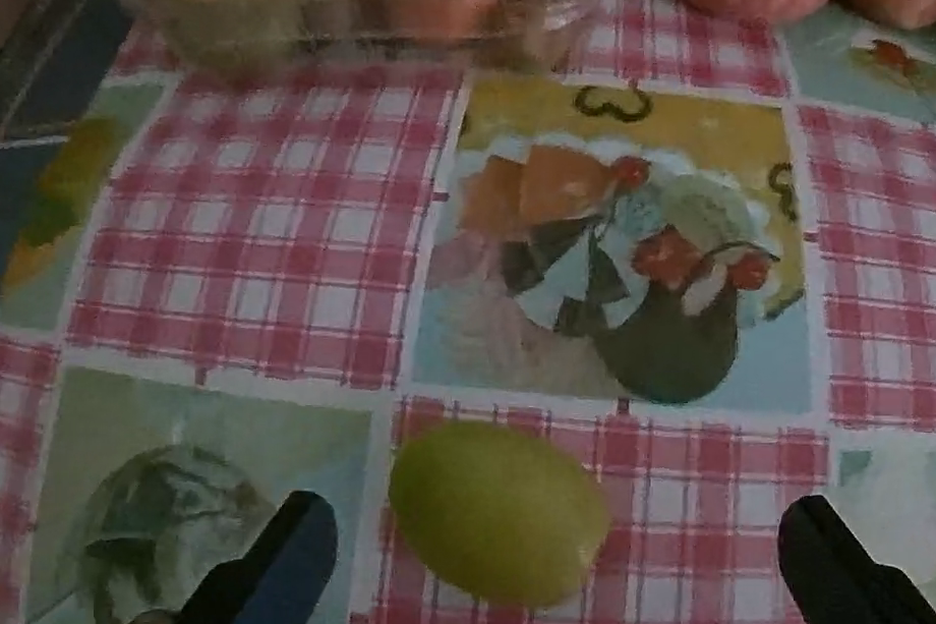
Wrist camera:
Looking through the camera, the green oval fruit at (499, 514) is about 12.2 centimeters away.
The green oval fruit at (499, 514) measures 4.8 centimeters across.
